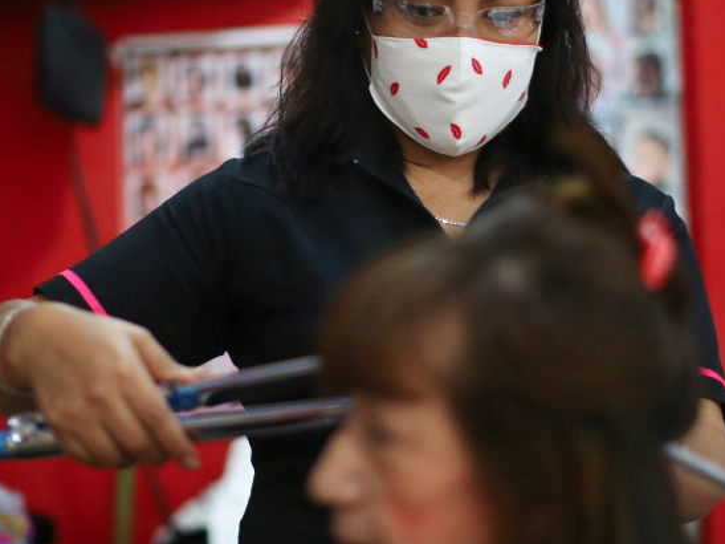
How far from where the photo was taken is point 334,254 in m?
1.00

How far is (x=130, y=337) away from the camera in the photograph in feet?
2.54

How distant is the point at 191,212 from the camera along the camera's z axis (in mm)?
1015

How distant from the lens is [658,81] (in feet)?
8.78

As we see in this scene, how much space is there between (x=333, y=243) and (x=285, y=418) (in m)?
0.31

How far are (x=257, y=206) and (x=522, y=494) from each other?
54 centimetres

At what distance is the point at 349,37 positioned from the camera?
1150 millimetres

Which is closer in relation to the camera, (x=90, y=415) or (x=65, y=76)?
(x=90, y=415)

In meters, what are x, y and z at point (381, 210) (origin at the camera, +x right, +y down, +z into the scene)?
(0.02, -0.07, 1.04)

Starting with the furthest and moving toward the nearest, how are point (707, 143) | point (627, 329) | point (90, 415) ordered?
1. point (707, 143)
2. point (90, 415)
3. point (627, 329)

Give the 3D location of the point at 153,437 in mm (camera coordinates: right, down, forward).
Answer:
(-166, 131, 753)

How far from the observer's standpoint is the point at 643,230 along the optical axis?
25.9 inches

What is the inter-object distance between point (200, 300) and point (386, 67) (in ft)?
1.15

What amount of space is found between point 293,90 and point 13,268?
1.92 meters

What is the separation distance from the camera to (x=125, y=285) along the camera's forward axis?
3.16 feet

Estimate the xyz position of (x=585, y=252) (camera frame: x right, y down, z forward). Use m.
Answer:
(0.13, -0.01, 0.57)

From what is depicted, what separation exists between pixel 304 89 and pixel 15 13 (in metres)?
2.01

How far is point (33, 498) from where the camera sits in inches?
109

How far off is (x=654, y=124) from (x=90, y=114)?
1620 mm

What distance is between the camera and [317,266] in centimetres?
99

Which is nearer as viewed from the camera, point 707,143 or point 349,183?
point 349,183

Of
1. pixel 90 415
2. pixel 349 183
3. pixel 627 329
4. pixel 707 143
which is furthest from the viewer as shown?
pixel 707 143

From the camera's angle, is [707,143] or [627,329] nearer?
[627,329]
